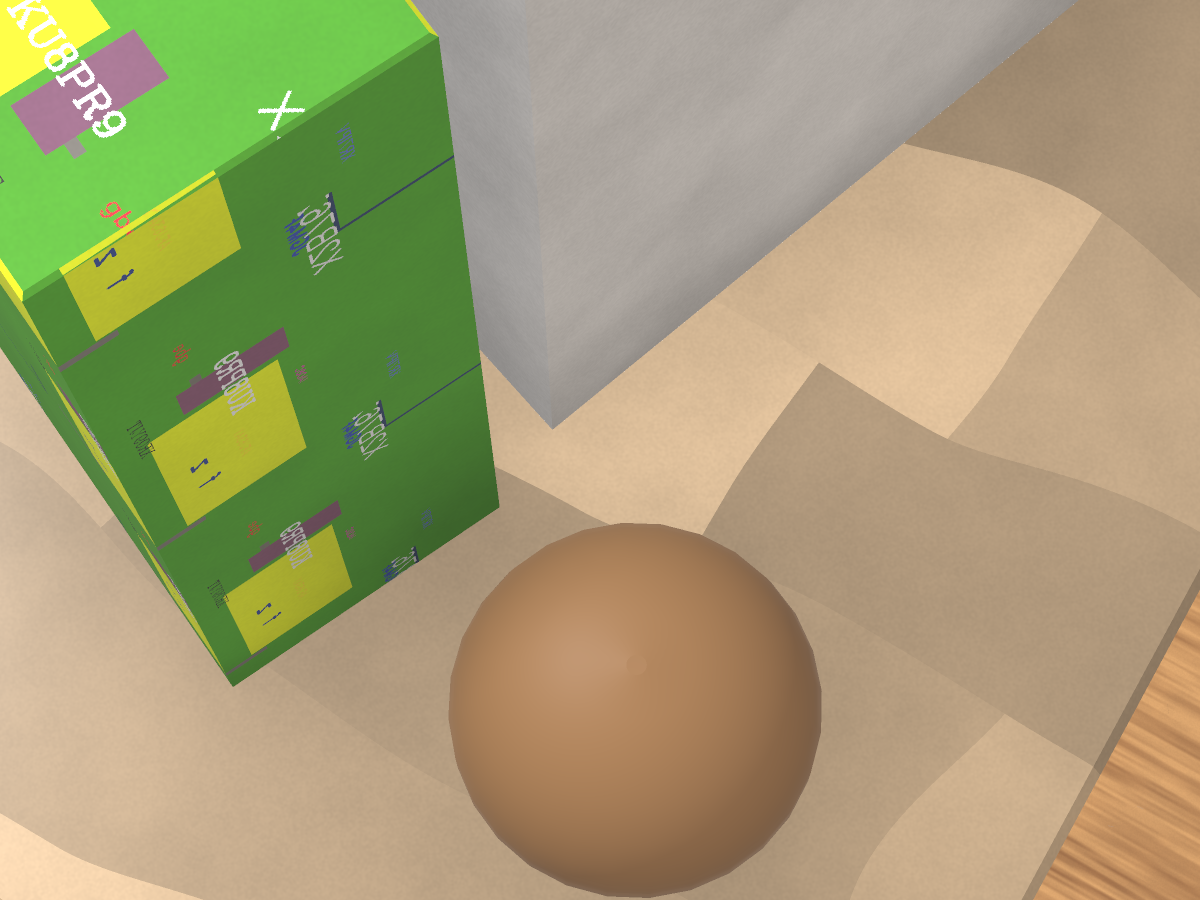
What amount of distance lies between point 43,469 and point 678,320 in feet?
0.421

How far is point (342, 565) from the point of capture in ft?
1.734

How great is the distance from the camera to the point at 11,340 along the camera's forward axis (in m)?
0.481

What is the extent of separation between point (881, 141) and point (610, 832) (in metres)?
0.161

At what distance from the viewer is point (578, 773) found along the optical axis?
484 mm

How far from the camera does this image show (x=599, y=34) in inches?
16.52

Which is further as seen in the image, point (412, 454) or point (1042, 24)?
point (1042, 24)

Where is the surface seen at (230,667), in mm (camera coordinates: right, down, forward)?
(-69, 41, 538)

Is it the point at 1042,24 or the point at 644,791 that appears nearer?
the point at 644,791

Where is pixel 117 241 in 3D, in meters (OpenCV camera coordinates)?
(-0.060, -0.026, 0.356)

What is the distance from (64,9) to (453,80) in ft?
0.313

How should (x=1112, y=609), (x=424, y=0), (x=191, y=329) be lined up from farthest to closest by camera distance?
(x=1112, y=609) → (x=424, y=0) → (x=191, y=329)

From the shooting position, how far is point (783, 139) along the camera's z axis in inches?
20.66

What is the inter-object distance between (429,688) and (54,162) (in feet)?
0.694

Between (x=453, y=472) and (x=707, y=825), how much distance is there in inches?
3.23

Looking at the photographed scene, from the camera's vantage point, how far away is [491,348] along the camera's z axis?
0.562 meters

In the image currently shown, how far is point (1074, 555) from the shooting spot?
0.558m

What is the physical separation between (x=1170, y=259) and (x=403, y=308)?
0.201m

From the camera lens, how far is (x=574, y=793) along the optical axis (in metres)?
0.486

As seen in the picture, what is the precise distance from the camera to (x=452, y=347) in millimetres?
466

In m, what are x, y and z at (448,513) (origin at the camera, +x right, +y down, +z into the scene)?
(-0.029, 0.012, 0.543)

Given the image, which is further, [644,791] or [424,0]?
[644,791]

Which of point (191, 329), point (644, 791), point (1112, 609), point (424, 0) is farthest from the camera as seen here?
point (1112, 609)
